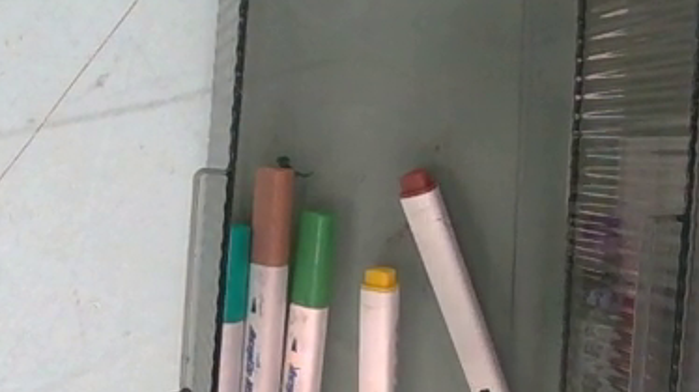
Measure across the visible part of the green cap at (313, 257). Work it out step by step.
True span ≈ 3.0 cm
Edge pixels: (309, 307), (318, 212)
Apparent span = √((318 - 309)² + (307 - 212)²) = 95 px
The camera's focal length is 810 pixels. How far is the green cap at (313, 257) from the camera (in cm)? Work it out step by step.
Distance = focal length × true span / apparent span = 810 × 3.0 / 95 = 25.6 cm
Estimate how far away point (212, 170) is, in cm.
24.1
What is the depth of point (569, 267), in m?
0.23
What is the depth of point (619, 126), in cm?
20.8
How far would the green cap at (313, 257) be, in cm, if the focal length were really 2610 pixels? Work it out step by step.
Distance = focal length × true span / apparent span = 2610 × 3.0 / 95 = 82.4 cm
